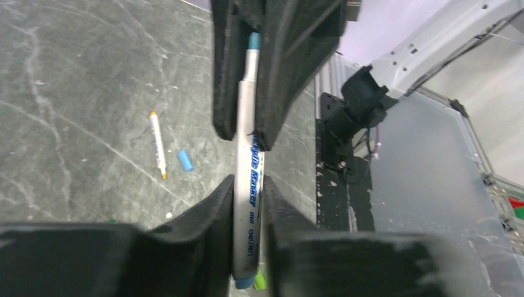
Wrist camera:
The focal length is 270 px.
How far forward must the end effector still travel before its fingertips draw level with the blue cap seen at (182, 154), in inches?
6.3 inches.

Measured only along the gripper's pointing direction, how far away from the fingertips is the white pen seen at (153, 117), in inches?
8.5 inches.

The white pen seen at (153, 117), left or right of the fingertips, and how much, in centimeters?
16.2 centimeters to the left.

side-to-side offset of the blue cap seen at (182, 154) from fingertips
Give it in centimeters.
11.2 centimeters to the left.

